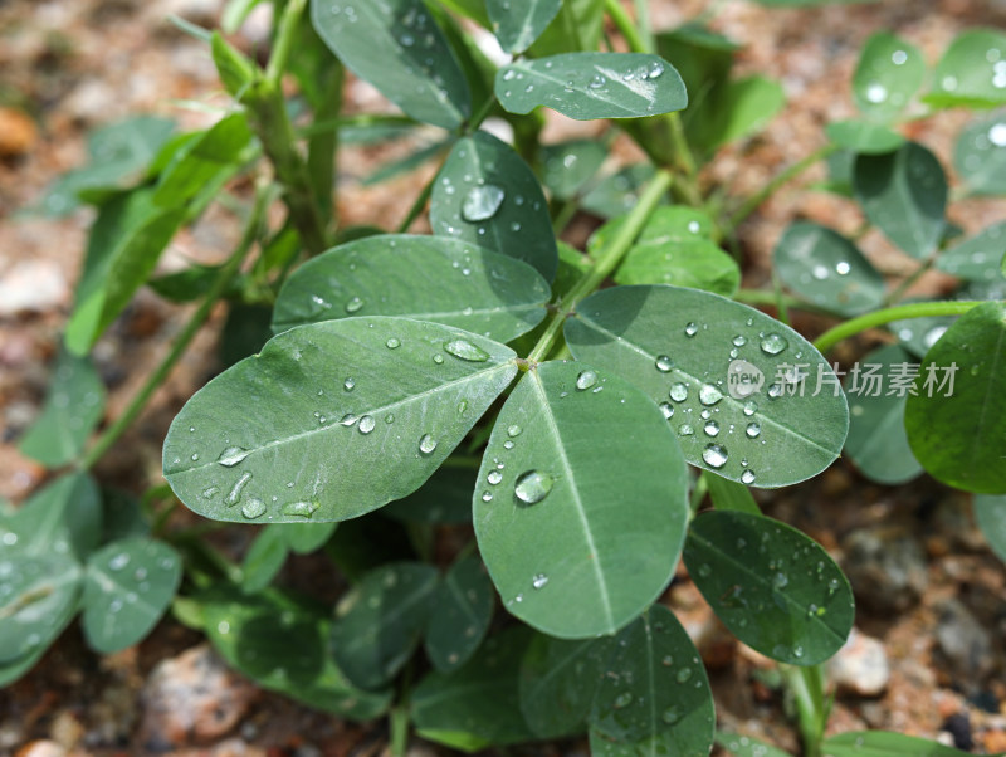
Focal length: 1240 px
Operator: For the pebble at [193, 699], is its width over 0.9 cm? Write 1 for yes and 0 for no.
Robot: 1
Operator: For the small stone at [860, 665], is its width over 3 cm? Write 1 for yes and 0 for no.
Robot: 0
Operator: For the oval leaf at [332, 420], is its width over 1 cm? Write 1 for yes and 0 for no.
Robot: 1
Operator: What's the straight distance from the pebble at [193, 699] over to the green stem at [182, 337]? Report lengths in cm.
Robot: 7 cm
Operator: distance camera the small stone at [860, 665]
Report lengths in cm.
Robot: 22 cm
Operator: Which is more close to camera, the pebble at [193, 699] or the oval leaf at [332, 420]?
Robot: the oval leaf
